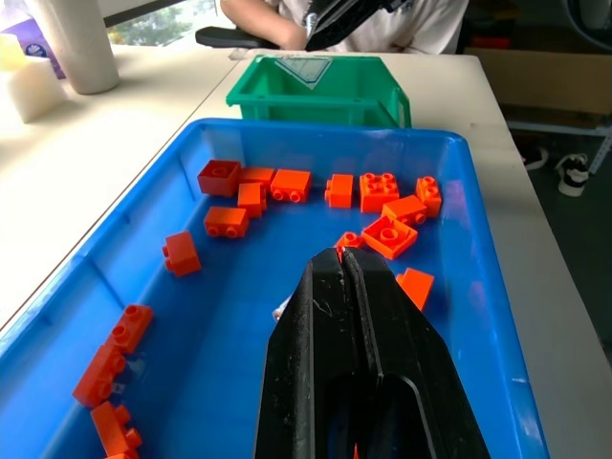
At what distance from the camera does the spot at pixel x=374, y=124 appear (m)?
0.320 meters
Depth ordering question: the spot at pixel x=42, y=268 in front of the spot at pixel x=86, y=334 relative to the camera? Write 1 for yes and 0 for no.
0
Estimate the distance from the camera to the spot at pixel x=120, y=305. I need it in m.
0.238 meters
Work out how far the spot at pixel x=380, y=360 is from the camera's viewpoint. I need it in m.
0.058 meters
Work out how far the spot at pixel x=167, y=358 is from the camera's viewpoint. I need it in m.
0.223 meters
